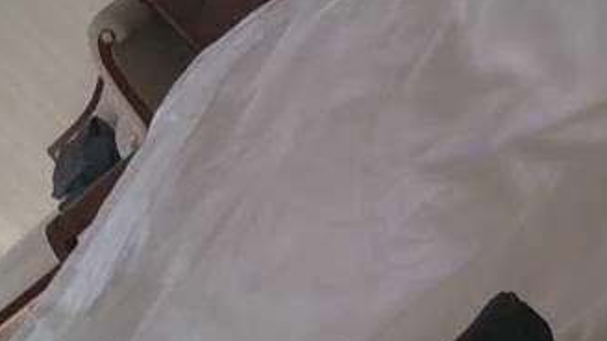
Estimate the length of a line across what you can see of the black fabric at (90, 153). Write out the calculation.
Real span ≈ 39.2 cm
Opposite edges: (52, 189), (113, 132)
Span in the image = √((113 - 52)² + (189 - 132)²) = 83 px
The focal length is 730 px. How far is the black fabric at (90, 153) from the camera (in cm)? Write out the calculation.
Distance from the camera = focal length × real span / span in the image = 730 × 39.2 / 83 = 344.8 cm
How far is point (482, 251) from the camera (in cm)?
31.5
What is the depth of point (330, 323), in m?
0.35
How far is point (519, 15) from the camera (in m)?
0.45
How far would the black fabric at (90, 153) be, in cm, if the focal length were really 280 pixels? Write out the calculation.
Distance from the camera = focal length × real span / span in the image = 280 × 39.2 / 83 = 132.2 cm
